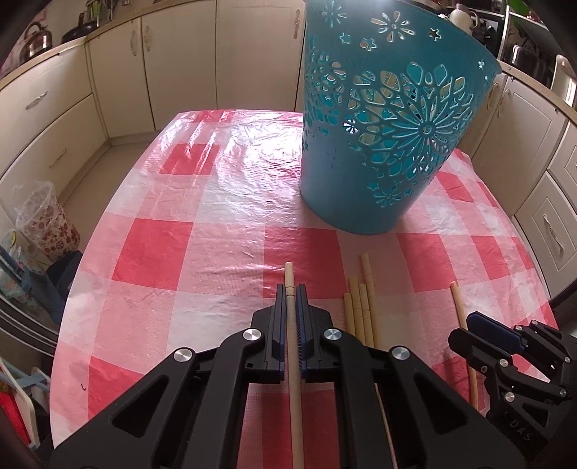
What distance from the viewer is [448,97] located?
69mm

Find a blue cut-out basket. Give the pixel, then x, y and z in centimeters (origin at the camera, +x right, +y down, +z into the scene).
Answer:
(389,137), at (5.3, -5.0, 9.8)

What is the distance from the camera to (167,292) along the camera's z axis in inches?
4.82

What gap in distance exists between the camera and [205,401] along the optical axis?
0.043m

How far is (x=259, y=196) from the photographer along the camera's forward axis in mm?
183

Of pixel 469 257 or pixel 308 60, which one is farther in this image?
pixel 469 257

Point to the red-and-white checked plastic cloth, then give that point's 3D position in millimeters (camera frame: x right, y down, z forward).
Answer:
(216,202), at (-57, -26, 173)

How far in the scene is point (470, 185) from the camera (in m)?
0.246

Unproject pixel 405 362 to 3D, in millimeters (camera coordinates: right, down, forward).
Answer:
(40, 43, 58)

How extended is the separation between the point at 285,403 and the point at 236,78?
1060 mm

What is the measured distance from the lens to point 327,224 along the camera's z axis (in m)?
0.172

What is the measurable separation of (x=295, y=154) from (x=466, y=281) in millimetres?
213

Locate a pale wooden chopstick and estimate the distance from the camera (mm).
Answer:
(288,270), 140 mm

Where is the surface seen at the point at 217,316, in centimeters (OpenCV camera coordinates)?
(-4.0, 4.8, 11.9)

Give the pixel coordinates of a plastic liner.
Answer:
[47,223]

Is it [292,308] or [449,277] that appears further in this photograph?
[449,277]

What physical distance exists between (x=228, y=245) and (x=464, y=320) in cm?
19.4

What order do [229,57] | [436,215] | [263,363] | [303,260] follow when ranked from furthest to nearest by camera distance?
1. [229,57]
2. [436,215]
3. [303,260]
4. [263,363]

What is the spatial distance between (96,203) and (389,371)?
1.105 metres

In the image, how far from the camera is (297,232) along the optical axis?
0.164 m

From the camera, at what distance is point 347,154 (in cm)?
12.0
